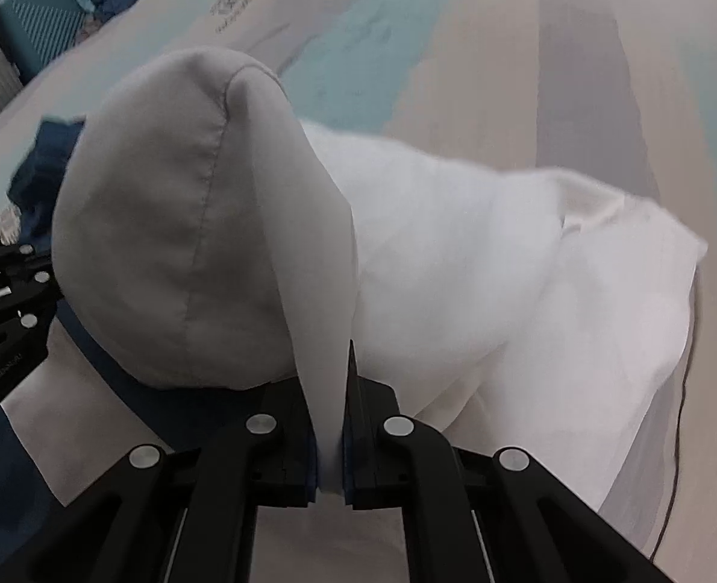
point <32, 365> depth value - 4.1 in.
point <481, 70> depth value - 13.4 in.
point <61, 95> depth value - 15.9 in.
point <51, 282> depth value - 4.8 in.
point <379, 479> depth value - 2.8 in.
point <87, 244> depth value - 4.5 in.
